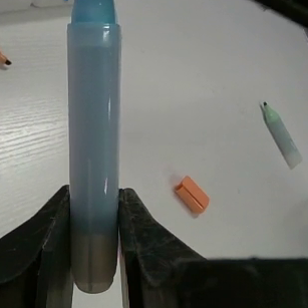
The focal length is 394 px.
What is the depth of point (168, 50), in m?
0.52
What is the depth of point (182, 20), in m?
0.56
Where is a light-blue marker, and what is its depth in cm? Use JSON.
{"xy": [93, 104], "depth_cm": 10.5}
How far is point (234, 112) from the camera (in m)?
0.55
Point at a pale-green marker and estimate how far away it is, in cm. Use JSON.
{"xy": [281, 133], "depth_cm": 58.0}
